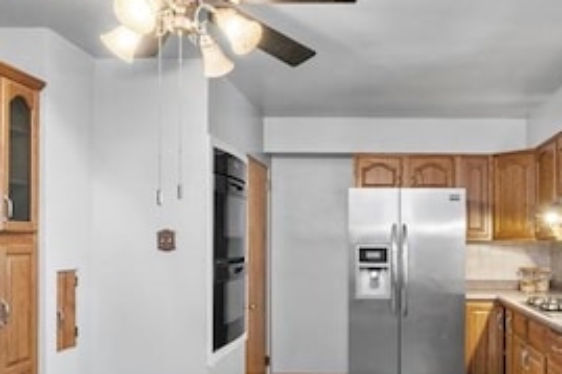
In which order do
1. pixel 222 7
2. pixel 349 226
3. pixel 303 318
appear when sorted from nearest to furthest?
pixel 222 7, pixel 349 226, pixel 303 318

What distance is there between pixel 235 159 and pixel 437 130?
6.29ft

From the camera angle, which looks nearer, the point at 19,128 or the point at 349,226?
the point at 19,128

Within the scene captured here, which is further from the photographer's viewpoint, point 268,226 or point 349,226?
point 268,226

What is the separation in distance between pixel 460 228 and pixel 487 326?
0.87 m

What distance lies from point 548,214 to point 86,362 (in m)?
3.39

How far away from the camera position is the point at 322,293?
17.7 feet

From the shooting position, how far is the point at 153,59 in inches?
145

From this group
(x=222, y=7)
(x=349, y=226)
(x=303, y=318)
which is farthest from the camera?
(x=303, y=318)

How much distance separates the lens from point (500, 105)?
4.53 m

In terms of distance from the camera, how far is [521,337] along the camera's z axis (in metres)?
3.71

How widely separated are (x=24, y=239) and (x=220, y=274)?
1.17m

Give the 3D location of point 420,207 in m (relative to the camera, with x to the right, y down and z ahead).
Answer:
(1.12, 0.17, 4.45)

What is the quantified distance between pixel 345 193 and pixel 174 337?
2.45 metres

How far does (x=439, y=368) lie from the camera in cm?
431

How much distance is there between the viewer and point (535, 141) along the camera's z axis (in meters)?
4.67

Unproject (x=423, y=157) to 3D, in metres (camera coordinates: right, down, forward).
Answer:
(1.27, -0.25, 4.98)

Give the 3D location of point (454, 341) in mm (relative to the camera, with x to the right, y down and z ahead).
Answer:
(1378, 1225, 4315)

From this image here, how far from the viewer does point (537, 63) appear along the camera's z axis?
3500mm

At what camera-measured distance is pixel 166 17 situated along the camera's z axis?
229cm

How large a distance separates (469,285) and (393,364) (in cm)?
120

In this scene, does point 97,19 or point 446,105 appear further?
point 446,105

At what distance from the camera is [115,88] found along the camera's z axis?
3.75m
